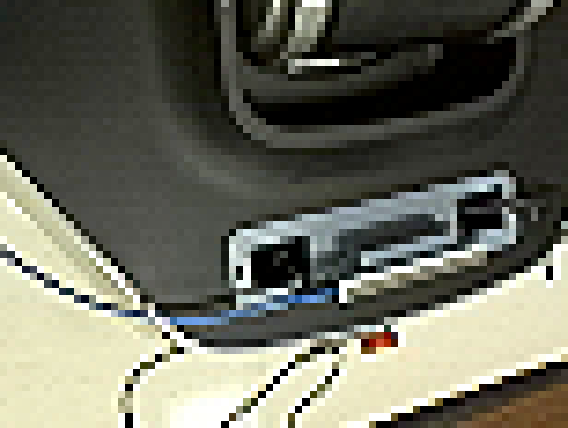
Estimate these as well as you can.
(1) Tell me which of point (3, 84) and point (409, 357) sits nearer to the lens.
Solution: point (3, 84)
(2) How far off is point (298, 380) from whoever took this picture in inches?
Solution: ~34.2 in
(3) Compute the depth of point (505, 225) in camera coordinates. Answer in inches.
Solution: ~19.2 in
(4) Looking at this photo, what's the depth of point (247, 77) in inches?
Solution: ~17.1 in
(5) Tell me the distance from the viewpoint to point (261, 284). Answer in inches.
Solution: ~16.5 in
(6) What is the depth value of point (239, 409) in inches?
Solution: ~32.8 in
